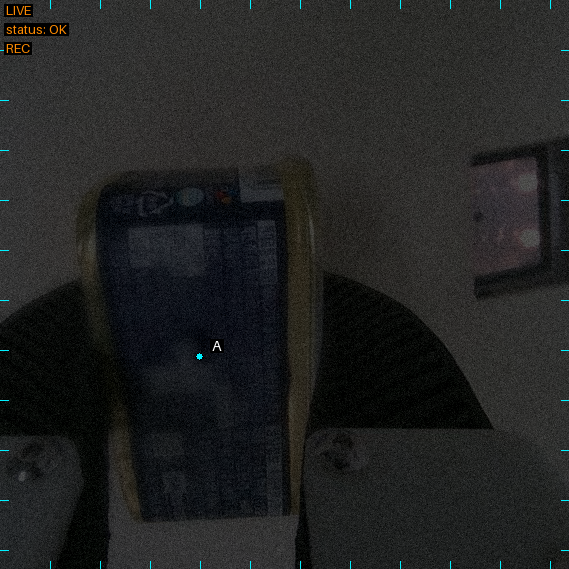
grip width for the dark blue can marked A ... 4.4 centimeters.
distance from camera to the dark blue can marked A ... 9.5 centimeters.
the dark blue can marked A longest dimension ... 7.9 centimeters.
